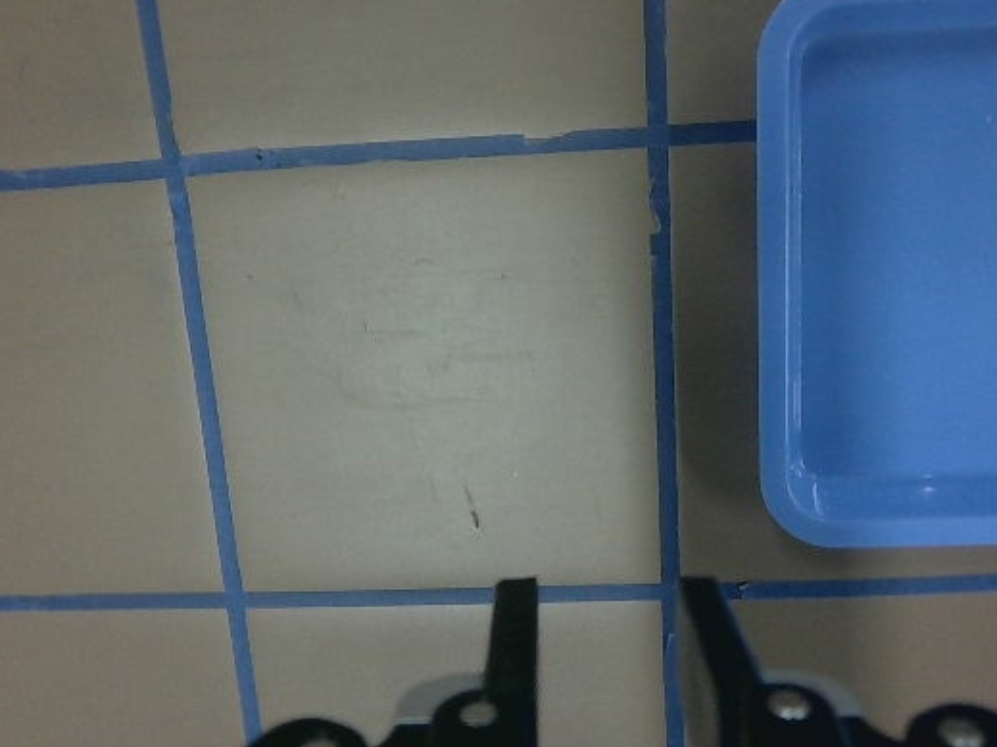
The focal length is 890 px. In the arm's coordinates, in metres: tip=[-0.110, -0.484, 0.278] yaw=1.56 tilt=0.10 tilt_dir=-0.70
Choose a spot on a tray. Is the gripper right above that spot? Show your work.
Tray: at (951, 110)
Spot straight below the gripper: (601, 320)
Gap right in the picture ≈ 0.163 m
Gap up in the picture ≈ 0.099 m
Picture right, in the arm's axes = (cos(yaw), sin(yaw)) = (cos(1.56), sin(1.56)) = (0.011, 1.000)
Picture up, in the arm's axes = (-sin(yaw), cos(yaw)) = (-1.000, 0.011)
Move = gap right × picture right + gap up × picture up = 0.163 × (0.011, 1.000) + 0.099 × (-1.000, 0.011) = (-0.097, 0.164) m
Goal = tip + move = (-0.110, -0.484) + (-0.097, 0.164) = (-0.207, -0.320) m
Distance to move = √((-0.097)² + 0.164²) = 0.191 m
Lined up (within 0.02 m)? 0.191 ≥ 0.02, so no
